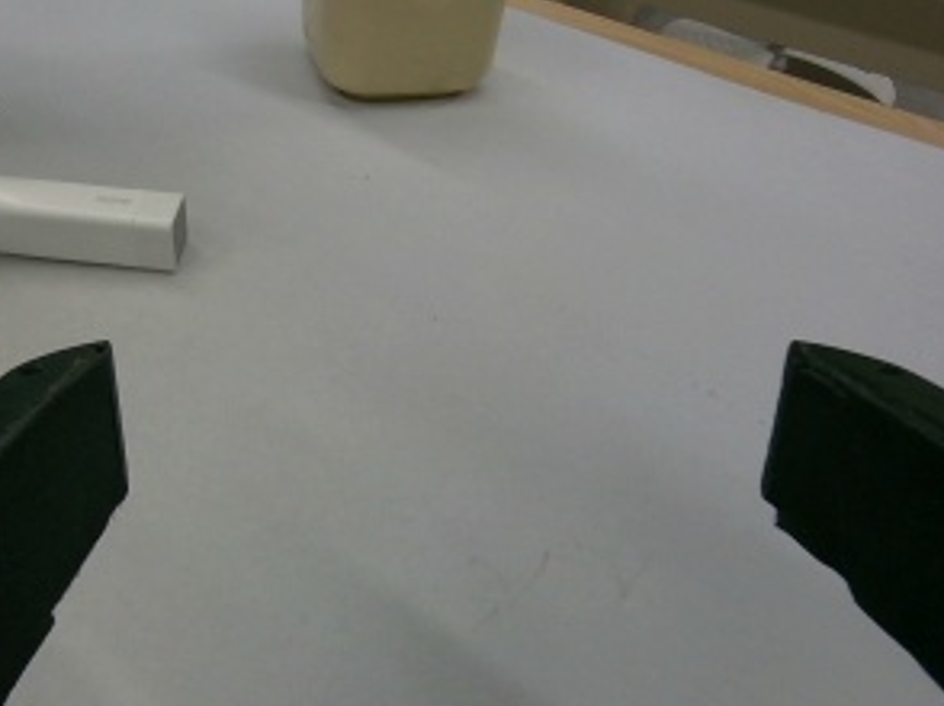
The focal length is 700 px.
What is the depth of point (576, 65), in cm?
37.0
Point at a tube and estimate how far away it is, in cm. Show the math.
Position in the image: (30, 216)
Edges: (27, 254), (35, 181)
Apparent size = √((35 − 27)² + (254 − 181)²) = 73 px
True size ≈ 2.3 cm
Distance = focal length × true size ÷ apparent size = 700 × 2.3 ÷ 73 = 22.1 cm
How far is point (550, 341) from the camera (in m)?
0.214
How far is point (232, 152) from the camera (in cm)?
28.0
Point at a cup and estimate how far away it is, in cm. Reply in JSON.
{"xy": [409, 11], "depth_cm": 28.5}
